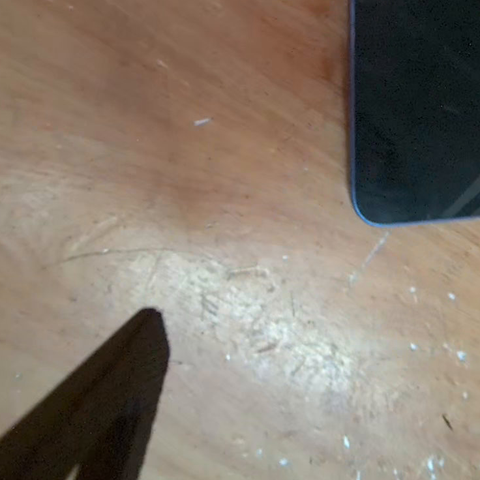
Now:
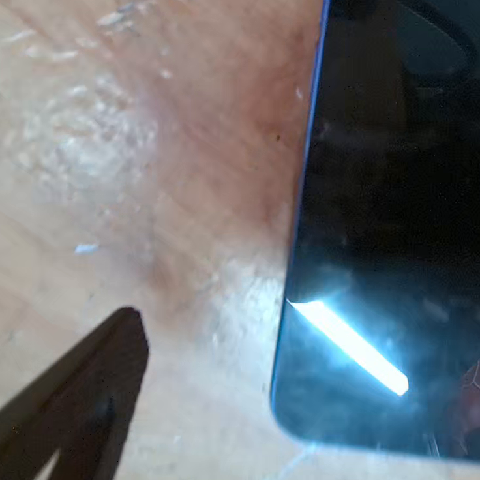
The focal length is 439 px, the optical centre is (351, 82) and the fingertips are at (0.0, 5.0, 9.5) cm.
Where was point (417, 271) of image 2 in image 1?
[435, 86]
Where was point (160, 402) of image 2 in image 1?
[270, 231]
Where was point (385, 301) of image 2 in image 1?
[417, 111]
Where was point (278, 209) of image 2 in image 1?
[333, 68]
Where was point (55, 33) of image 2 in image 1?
out of view
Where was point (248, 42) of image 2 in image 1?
out of view
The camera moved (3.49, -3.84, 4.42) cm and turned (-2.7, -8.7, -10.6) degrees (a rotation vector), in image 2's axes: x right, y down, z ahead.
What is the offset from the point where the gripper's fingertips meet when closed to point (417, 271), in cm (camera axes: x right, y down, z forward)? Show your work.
Same point in image 1: (435, 86)
Lens distortion: small
With the camera's turn undone = (435, 86) rotated by (2.7, 8.7, 10.6) degrees = (506, 87)
Parallax in y = 87 - 271 = -184 px
Pixels from centre = 87 - 82 = 5 px
Depth = (focal length · move down - pixels from centre · move ahead) / parallax = (439 · (-3.84) - 5 · 4.42) / (-184) = (-1685.76 - 22.1) / (-184) = -1707.86 / (-184) = 9.3 cm
Right of the camera ≈ 1.4 cm
Down from the camera ≈ 3.8 cm
Offset = (right, down, depth) - fingertips = (1.4, 3.8, 9.3) - (0.0, 5.0, 9.5) = (1.4, -1.2, -0.2) cm
Is that point where the fingertips would close? maybe
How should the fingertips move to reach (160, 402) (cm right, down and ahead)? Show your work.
Same point in image 1: (270, 231)
Lens distortion: small
With the camera's turn undone = (270, 231) rotated by (2.7, 8.7, 10.6) degrees = (315, 195)
Parallax in y = 195 - 402 = -207 px
Pixels from centre = 195 - 82 = 113 px
Depth = (focal length · move down - pixels from centre · move ahead) / parallax = (439 · (-3.84) - 113 · 4.42) / (-207) = (-1685.76 - 499.46) / (-207) = -2185.22 / (-207) = 10.6 cm
Right of the camera ≈ -4.6 cm
Down from the camera ≈ 7.3 cm
Offset = (right, down, depth) - fingertips = (-4.6, 7.3, 10.6) - (0.0, 5.0, 9.5) = (-4.6, 2.3, 1.1) cm
Is that point where the fingertips would close? no
